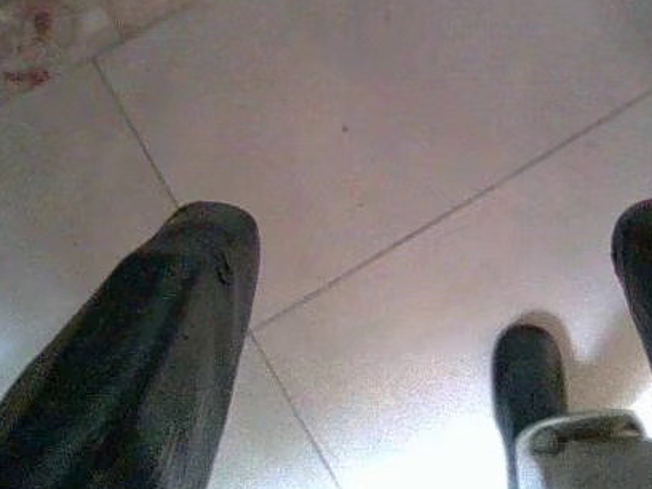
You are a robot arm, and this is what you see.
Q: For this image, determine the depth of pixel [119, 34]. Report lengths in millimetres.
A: 654 millimetres.
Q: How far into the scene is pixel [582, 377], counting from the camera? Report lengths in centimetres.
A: 60 centimetres.
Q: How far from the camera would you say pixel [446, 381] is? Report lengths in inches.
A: 24 inches.
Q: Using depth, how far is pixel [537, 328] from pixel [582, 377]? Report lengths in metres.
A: 0.06 metres.
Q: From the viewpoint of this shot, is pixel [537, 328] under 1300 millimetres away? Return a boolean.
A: True
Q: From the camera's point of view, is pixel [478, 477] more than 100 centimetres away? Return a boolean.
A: False
